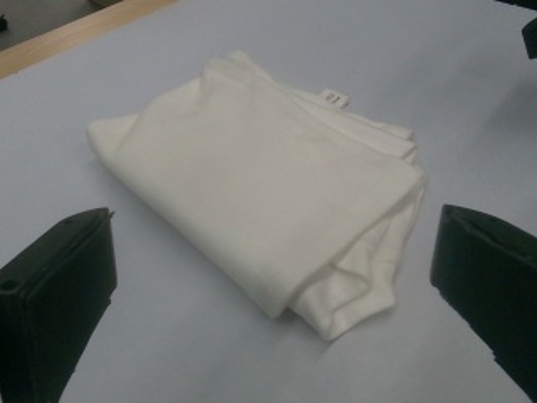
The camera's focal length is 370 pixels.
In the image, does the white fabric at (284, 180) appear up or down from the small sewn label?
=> Down.
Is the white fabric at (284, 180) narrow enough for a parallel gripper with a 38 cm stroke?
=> Yes.
